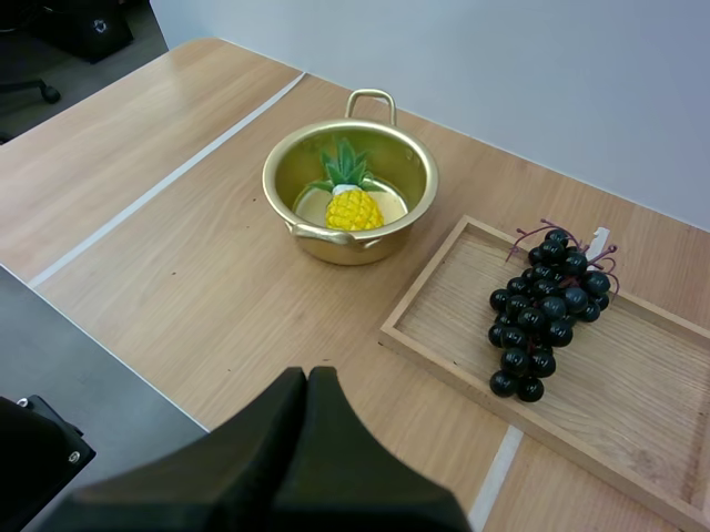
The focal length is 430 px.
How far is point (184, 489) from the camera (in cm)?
5.3
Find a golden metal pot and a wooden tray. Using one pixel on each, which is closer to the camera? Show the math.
Golden metal pot: at (401, 161), depth ≈ 45.9 cm
Wooden tray: at (622, 409), depth ≈ 34.1 cm
Comparison: 34.1 < 45.9
Closer: wooden tray
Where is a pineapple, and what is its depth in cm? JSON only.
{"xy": [353, 211], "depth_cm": 39.5}
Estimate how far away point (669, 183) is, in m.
0.447
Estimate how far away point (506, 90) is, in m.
0.478
